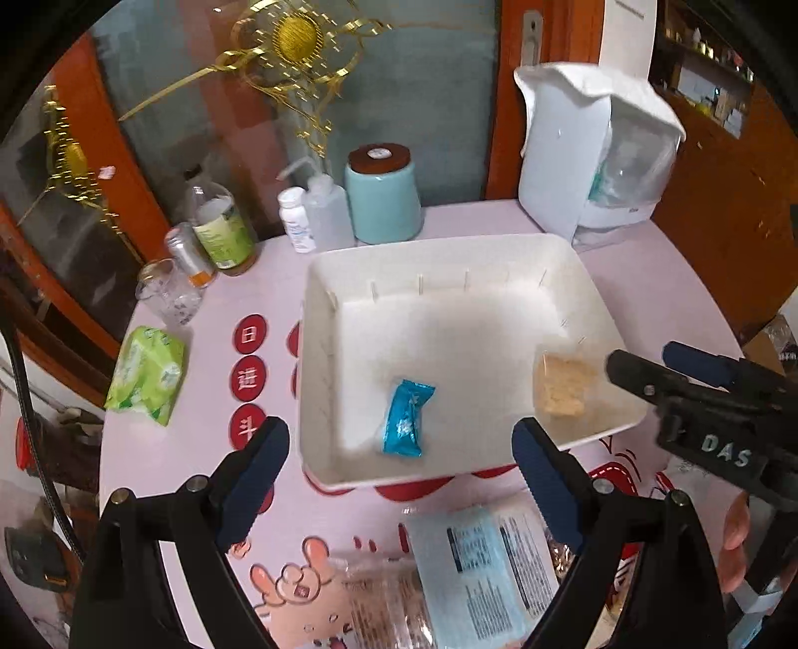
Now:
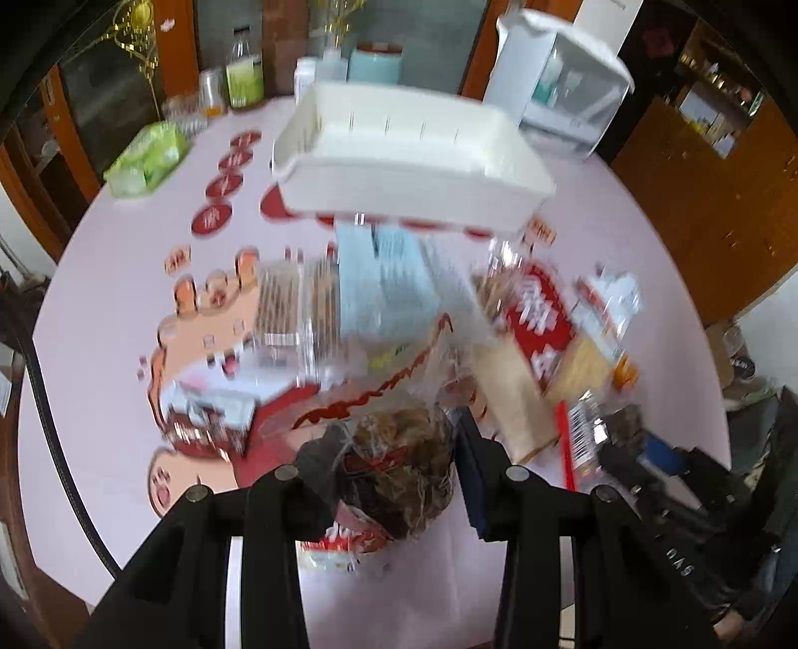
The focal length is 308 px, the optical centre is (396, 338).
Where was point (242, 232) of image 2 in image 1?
[294, 508]
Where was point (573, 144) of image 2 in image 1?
[629, 226]
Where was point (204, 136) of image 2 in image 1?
[200, 319]
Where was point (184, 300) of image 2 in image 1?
[265, 588]
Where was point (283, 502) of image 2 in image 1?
on the gripper
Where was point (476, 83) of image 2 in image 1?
[505, 167]
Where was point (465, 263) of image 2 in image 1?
hidden
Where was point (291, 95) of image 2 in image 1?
[286, 230]
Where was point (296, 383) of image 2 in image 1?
out of view
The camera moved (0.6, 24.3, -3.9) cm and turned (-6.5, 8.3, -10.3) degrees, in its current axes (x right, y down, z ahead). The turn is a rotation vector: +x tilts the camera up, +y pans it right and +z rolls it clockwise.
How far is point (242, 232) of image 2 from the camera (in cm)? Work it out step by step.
Same point in image 1: (294, 508)
Lens distortion: too large to triangulate
Depth by eye ~ 30.3 cm
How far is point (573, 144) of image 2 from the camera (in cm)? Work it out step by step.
Same point in image 1: (629, 226)
Lens distortion: too large to triangulate
Depth by eye ~ 48.5 cm
